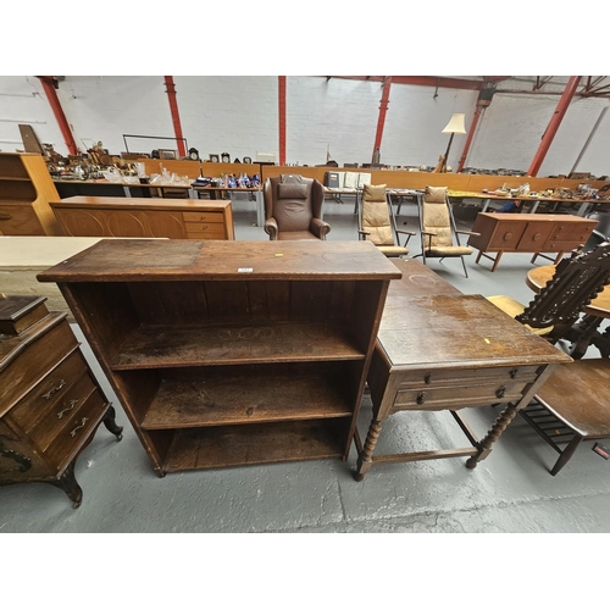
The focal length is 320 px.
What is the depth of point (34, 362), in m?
1.132
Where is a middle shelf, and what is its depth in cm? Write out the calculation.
Location: (233, 344)
Edges: (116, 354), (353, 342)
Span in pixels = √((353 - 116)² + (354 - 342)²) = 237 px
Actual span ≈ 89.0 cm
Depth = focal length · actual span / span in pixels = 320 · 89.0 / 237 = 120.2 cm
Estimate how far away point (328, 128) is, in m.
7.053
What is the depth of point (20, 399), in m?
1.067
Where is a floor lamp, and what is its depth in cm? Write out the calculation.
Location: (453, 131)
Edges: (442, 172), (459, 115)
Span in pixels = √((459 - 442)² + (172 - 115)²) = 59 px
Actual span ≈ 90.3 cm
Depth = focal length · actual span / span in pixels = 320 · 90.3 / 59 = 489.8 cm
